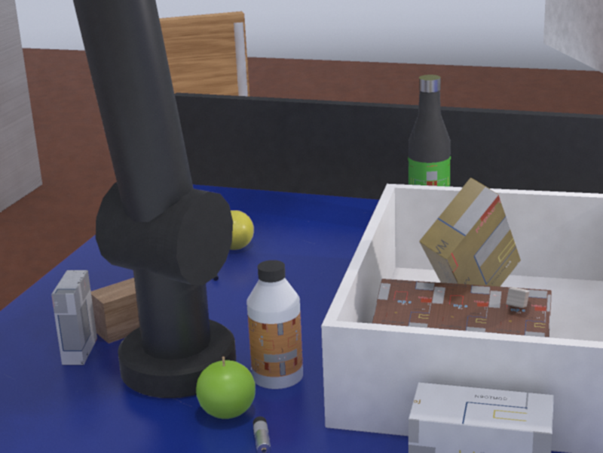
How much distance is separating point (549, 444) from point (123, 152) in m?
0.499

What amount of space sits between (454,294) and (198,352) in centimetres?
29.4

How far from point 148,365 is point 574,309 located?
53.0 cm

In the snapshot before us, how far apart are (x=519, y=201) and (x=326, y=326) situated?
42.4cm

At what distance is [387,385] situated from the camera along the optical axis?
105.0 centimetres

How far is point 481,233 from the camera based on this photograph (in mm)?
1168

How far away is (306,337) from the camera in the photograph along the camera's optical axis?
4.154 ft

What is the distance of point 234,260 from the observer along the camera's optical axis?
1.478 meters

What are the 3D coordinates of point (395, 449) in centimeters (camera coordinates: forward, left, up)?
(104.6, -9.4, -22.4)

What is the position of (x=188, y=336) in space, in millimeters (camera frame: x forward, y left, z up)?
(1155, 126, -121)

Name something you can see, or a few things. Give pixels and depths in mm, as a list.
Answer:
- box [472, 239]: 1158 mm

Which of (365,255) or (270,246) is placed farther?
(270,246)

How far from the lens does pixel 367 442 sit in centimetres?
106.0

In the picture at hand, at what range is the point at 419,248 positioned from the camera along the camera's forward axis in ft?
4.622

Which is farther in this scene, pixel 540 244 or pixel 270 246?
pixel 270 246

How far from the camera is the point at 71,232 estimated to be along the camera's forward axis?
3.786m

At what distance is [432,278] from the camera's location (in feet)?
4.572
